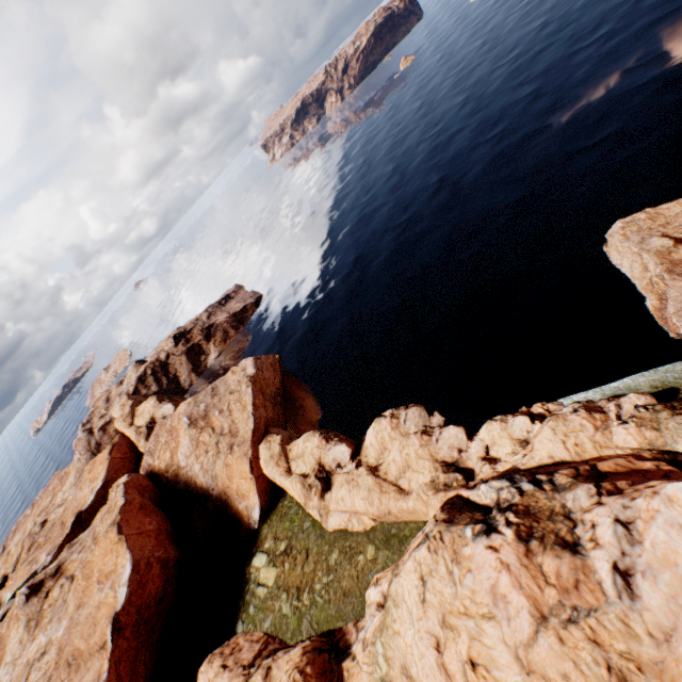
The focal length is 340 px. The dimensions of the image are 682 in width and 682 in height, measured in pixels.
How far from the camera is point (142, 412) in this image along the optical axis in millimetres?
67312

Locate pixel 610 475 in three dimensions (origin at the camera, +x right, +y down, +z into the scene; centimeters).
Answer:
(1418, 710, 1797)

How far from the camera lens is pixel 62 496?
244ft

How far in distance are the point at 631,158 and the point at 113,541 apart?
68.0m

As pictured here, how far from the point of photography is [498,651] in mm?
14656

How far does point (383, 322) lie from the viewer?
47188 millimetres

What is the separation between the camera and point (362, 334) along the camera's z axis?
48.7 meters

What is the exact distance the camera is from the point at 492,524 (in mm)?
16969

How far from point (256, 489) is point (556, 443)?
30509 millimetres

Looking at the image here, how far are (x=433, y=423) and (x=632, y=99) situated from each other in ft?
150

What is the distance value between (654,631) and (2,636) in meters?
66.8

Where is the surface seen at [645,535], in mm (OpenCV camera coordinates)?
(12735, 8140, 14273)

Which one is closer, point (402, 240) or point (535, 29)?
point (402, 240)

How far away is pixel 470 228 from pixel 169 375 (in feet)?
228

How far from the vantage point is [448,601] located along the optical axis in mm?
16188

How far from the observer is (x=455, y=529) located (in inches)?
704

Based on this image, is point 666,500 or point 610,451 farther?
point 610,451

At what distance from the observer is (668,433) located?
1908cm

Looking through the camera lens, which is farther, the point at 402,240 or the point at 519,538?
the point at 402,240

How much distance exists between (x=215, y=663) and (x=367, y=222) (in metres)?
66.7

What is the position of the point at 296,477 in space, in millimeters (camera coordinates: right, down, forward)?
(-4478, 13866, 34531)

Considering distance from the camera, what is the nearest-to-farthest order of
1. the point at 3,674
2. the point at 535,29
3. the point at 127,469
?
the point at 3,674 → the point at 127,469 → the point at 535,29

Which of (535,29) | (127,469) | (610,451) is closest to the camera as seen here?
(610,451)
